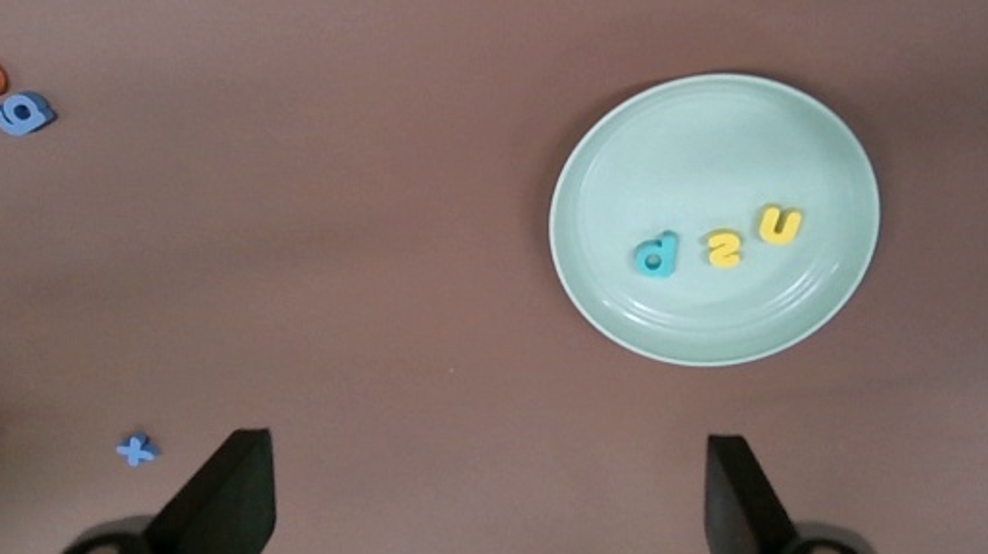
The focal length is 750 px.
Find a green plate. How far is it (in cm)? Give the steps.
Location: (687, 163)
Edge pixels: (551, 220), (877, 220)
Apparent span = 877 - 551 = 326 px
Physical span ≈ 19.6 cm
Distance from the camera = focal length × physical span / apparent span = 750 × 19.6 / 326 = 45.1 cm
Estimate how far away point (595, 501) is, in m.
0.576
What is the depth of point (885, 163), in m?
0.453
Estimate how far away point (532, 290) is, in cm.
50.6
